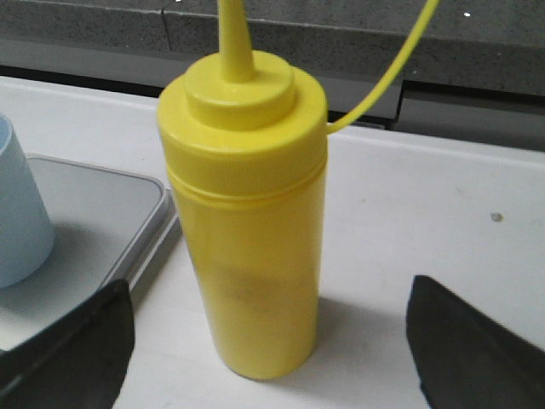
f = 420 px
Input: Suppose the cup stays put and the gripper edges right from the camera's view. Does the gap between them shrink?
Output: no
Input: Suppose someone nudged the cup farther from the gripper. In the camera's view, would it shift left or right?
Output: left
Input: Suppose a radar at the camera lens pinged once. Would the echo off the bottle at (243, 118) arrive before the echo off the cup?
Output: yes
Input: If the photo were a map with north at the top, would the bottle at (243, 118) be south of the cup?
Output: no
